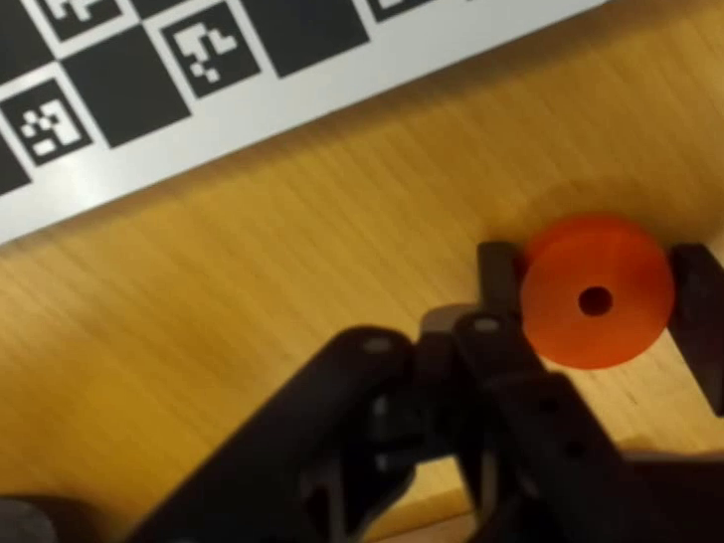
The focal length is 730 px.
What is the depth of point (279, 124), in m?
0.147
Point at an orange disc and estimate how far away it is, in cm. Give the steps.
Pixel: (599, 287)
Edges: (597, 215), (597, 368)
Size in pixels = 368 − 215 = 153 px
Real size ≈ 3.4 cm
Depth = focal length × real size / size in pixels = 730 × 3.4 / 153 = 16.2 cm
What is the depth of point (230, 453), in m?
0.093
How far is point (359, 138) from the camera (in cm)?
16.1
